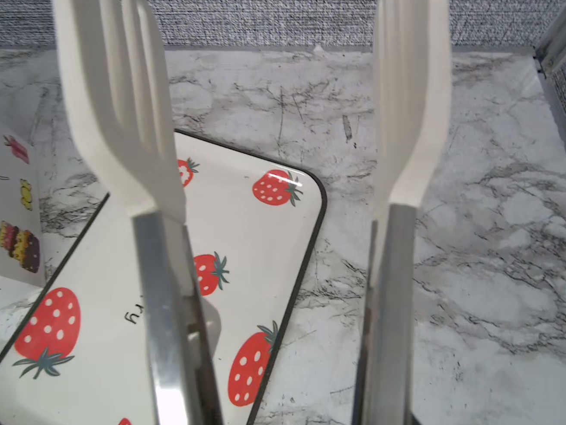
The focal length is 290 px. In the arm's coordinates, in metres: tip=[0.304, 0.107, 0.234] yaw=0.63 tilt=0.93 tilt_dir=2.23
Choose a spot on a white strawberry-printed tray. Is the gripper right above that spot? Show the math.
White strawberry-printed tray: pixel (104, 371)
Going straight down, the gripper lands at: (297, 384)
Offset right in the image ≈ -0.200 m
Offset up in the image ≈ 0.014 m
Image right, in the arm's axes = (cos(yaw), sin(yaw)) = (cos(0.63), sin(0.63)) = (0.808, 0.589)
Image up, in the arm's axes = (-sin(yaw), cos(yaw)) = (-0.589, 0.808)
Move = offset right × image right + offset up × image up = -0.200 × (0.808, 0.589) + 0.014 × (-0.589, 0.808) = (-0.170, -0.106) m
Target = tip + move = (0.304, 0.107) + (-0.170, -0.106) = (0.134, 0.001) m
Distance to move = √((-0.170)² + (-0.106)²) = 0.200 m
Lined up (within 0.02 m)? 0.200 ≥ 0.02, so no
